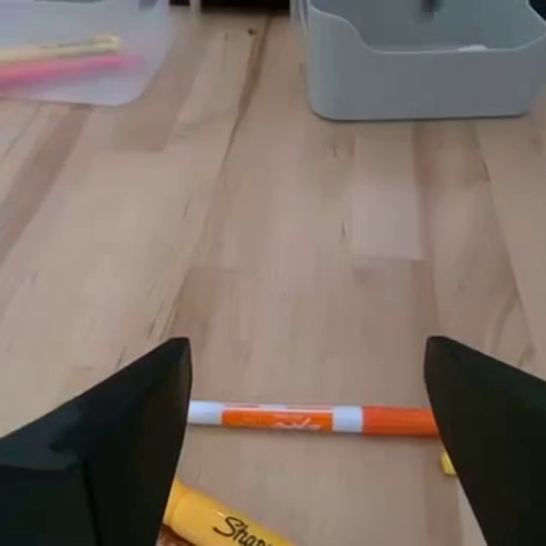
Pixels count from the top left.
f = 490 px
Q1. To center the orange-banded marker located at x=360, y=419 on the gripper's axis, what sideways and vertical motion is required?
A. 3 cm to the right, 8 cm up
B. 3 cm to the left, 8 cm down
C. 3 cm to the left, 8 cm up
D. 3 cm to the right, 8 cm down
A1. D. 3 cm to the right, 8 cm down

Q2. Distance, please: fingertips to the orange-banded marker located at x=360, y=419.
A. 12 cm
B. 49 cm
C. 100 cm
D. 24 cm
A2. A. 12 cm

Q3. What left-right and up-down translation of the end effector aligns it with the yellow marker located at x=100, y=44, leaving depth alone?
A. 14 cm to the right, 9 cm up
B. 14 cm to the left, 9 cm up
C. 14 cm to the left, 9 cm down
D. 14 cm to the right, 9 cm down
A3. B. 14 cm to the left, 9 cm up

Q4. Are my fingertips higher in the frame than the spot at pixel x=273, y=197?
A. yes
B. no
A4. B. no

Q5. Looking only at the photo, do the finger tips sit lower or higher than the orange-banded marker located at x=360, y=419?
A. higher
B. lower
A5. A. higher

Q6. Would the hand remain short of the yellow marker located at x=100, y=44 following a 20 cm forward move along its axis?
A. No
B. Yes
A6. B. Yes

